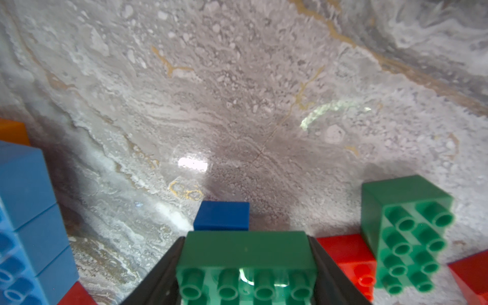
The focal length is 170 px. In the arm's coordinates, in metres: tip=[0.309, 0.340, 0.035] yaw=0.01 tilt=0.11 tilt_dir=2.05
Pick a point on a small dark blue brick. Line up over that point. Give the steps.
Small dark blue brick: at (221, 215)
Spot straight below the gripper: (245, 247)
Offset right in the image ~ -0.015 m
Offset up in the image ~ 0.010 m
Image right, in the arm's axes = (cos(yaw), sin(yaw)) = (cos(0.01), sin(0.01)) = (1.000, 0.010)
Image up, in the arm's axes = (-sin(yaw), cos(yaw)) = (-0.010, 1.000)
Move = offset right * image right + offset up * image up = -0.015 * (1.000, 0.010) + 0.010 * (-0.010, 1.000) = (-0.015, 0.010) m
Target = tip + move = (0.309, 0.340) + (-0.015, 0.010) = (0.294, 0.350) m
Length of the move = sqrt((-0.015)**2 + 0.010**2) = 0.018 m
Lined up already (within 0.02 m)? 0.018 < 0.02, so yes
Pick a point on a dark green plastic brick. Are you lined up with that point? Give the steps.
Dark green plastic brick: at (247, 263)
Spot straight below the gripper: (245, 247)
Offset right in the image ~ 0.001 m
Offset up in the image ~ 0.009 m, after correcting for the viewing angle (in raw pixels, the point is below the landing spot)
Image right, in the arm's axes = (cos(yaw), sin(yaw)) = (cos(0.01), sin(0.01)) = (1.000, 0.010)
Image up, in the arm's axes = (-sin(yaw), cos(yaw)) = (-0.010, 1.000)
Move = offset right * image right + offset up * image up = 0.001 * (1.000, 0.010) + 0.009 * (-0.010, 1.000) = (0.001, 0.009) m
Target = tip + move = (0.309, 0.340) + (0.001, 0.009) = (0.310, 0.349) m
Length of the move = sqrt(0.001**2 + 0.009**2) = 0.009 m
Lined up (within 0.02 m)? 0.009 < 0.02, so yes
